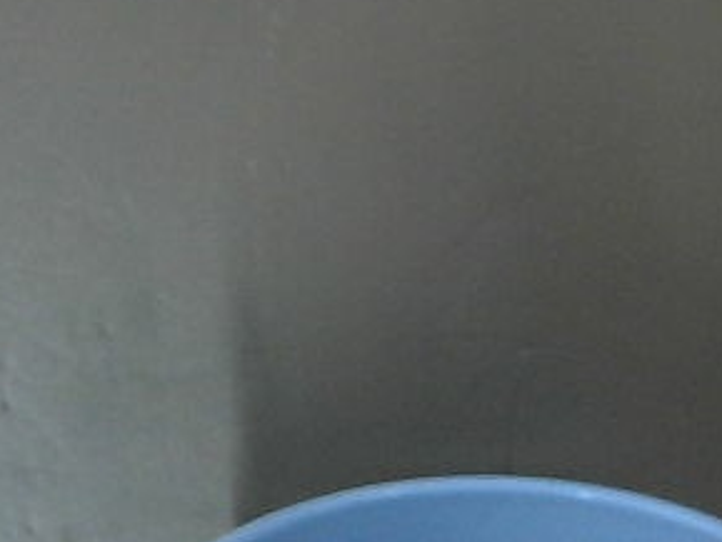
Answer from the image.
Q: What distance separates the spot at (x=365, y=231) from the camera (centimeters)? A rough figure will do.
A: Roughly 15 cm from the viewpoint.
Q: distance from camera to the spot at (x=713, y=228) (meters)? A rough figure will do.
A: Close to 0.15 m.
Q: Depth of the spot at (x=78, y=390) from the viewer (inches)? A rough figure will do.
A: The depth is 6 in.
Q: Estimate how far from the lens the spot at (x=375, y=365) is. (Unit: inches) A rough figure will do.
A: 6 in.
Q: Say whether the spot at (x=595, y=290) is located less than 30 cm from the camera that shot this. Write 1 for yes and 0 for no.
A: 1
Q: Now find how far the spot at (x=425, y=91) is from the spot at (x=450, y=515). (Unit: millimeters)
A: Roughly 55 mm in a straight line.
